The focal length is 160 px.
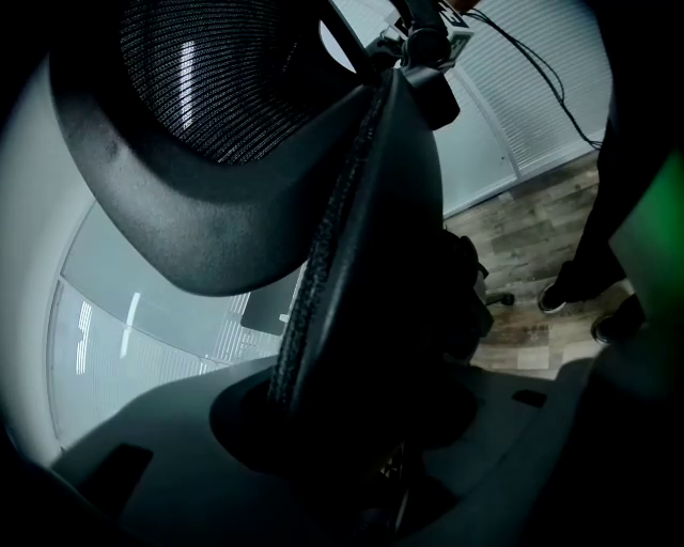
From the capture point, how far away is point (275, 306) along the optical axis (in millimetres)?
916

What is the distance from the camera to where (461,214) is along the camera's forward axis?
3.311ft

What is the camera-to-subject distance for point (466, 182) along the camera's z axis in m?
0.832

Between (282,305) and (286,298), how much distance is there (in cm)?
4.8

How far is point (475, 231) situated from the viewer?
2.940 feet

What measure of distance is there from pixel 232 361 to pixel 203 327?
24.7cm

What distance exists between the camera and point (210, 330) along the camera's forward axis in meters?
0.715

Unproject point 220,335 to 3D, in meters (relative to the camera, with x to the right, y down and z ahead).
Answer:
(-0.677, 0.353, 0.747)

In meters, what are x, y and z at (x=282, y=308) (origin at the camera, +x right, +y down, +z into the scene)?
(-0.357, 0.213, 0.933)

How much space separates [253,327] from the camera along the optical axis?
2.637 ft

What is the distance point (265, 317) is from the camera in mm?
860

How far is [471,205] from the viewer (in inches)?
36.98

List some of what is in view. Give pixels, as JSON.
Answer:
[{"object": "mesh", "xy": [213, 76]}]
